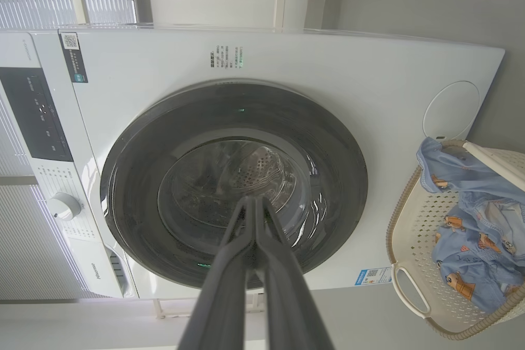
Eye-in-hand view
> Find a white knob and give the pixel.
(63,205)
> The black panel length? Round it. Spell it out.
Fifteen centimetres.
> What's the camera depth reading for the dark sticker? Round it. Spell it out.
Thirty-four centimetres.
